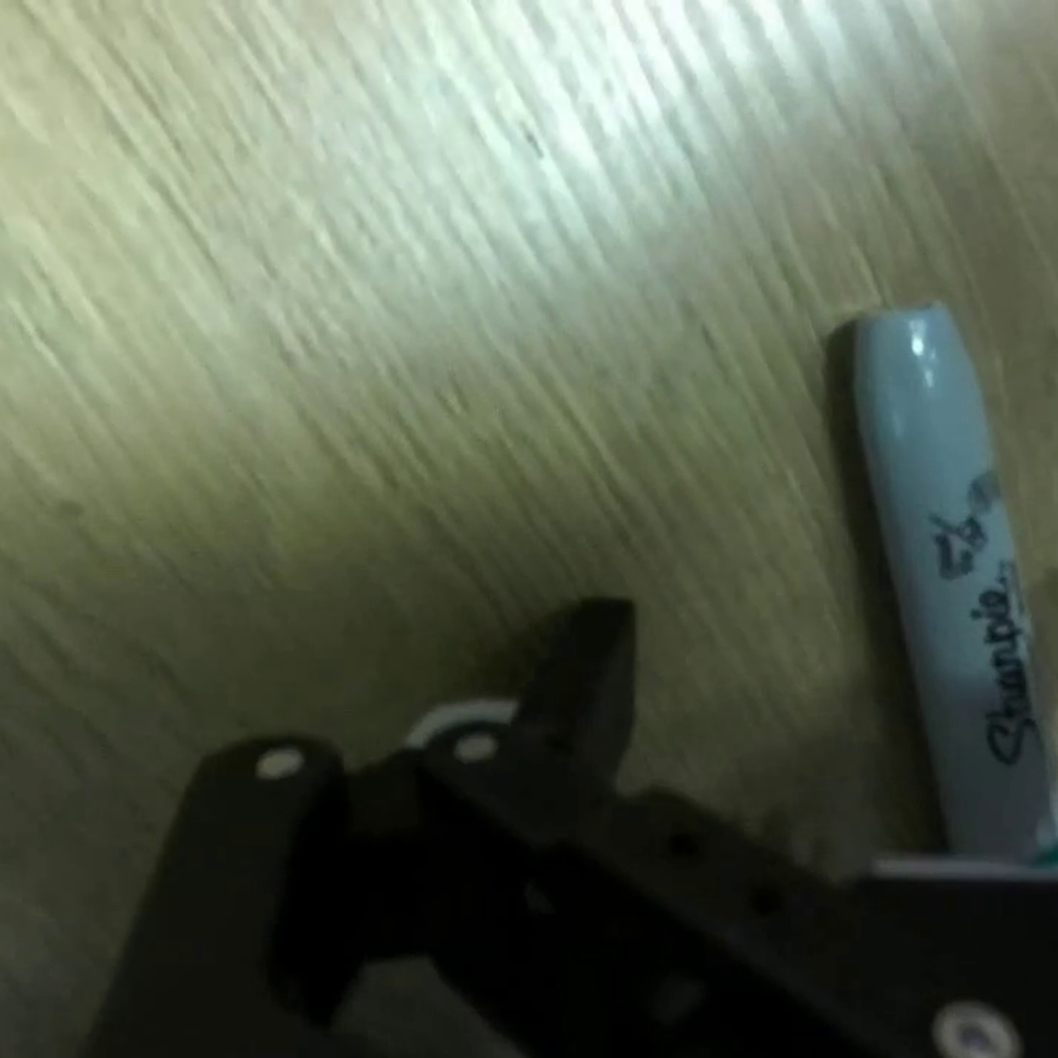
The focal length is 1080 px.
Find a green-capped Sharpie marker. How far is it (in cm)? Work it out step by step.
Location: (957, 588)
Edges: (897, 603), (1019, 576)
Span in pixels = sqrt((1019 - 897)^2 + (603 - 576)^2) = 125 px
Real span ≈ 1.8 cm
Depth = focal length * real span / span in pixels = 1080 * 1.8 / 125 = 15.6 cm
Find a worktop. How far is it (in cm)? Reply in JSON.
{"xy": [321, 397], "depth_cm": 13.9}
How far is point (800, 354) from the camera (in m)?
0.16
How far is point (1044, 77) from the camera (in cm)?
16.4
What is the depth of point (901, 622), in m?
0.17
